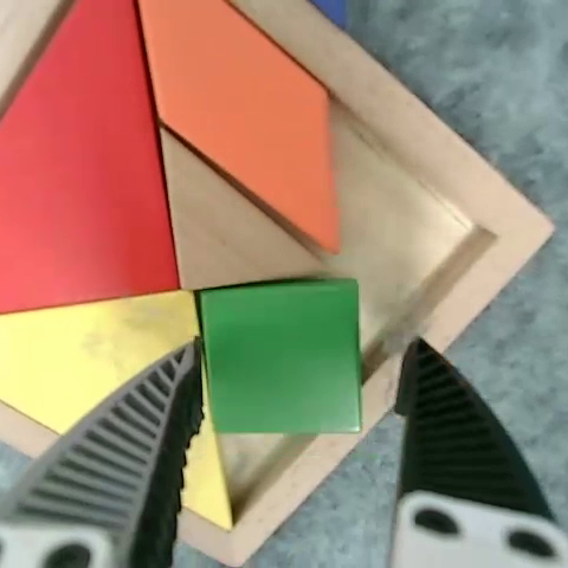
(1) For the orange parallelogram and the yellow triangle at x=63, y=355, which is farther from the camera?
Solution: The yellow triangle
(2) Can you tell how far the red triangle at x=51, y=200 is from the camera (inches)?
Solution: 4.2 inches
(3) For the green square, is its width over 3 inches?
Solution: No
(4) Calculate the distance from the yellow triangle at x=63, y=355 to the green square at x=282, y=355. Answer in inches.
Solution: 2.0 inches
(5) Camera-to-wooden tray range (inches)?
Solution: 4.7 inches
